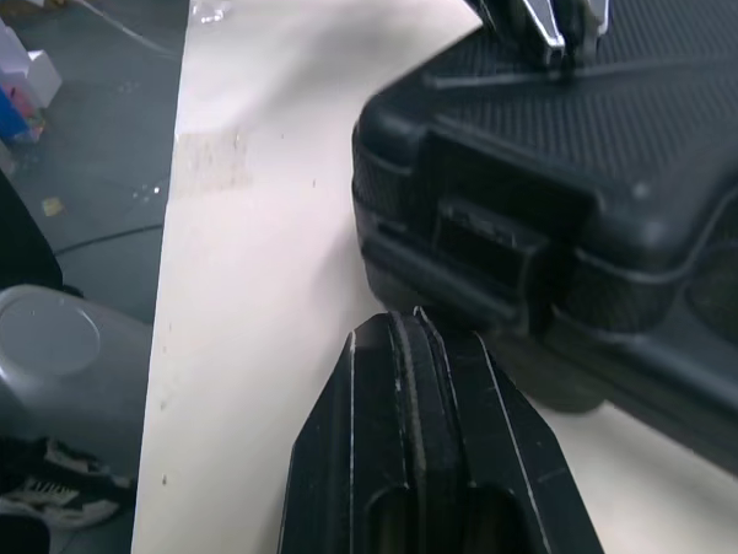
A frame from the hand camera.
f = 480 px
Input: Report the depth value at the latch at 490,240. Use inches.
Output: Somewhere near 2.9 in.
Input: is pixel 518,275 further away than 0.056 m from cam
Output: yes
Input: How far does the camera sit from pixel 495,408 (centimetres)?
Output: The depth is 6.3 cm.
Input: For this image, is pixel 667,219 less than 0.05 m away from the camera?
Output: no
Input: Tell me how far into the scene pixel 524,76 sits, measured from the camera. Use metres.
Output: Roughly 0.082 m from the viewpoint.
